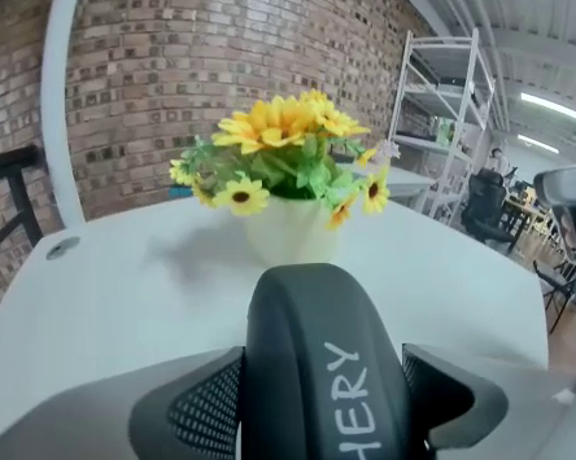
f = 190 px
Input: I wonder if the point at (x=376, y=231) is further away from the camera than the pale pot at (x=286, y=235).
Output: Yes
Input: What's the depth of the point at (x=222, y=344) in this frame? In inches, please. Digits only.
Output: 5.3
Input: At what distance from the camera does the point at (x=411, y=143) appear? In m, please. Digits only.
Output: 1.366
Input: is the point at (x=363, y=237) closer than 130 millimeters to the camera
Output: No
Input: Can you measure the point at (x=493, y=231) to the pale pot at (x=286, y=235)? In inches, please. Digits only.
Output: 91.2
